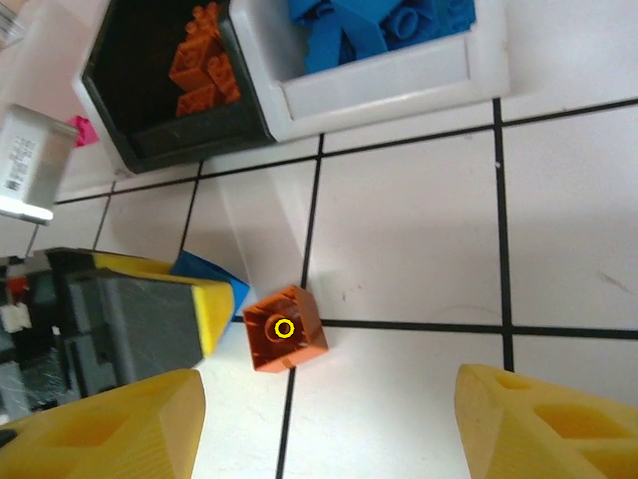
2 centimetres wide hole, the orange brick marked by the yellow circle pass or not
No
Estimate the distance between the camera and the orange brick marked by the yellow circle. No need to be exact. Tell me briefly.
Maybe 19 centimetres.
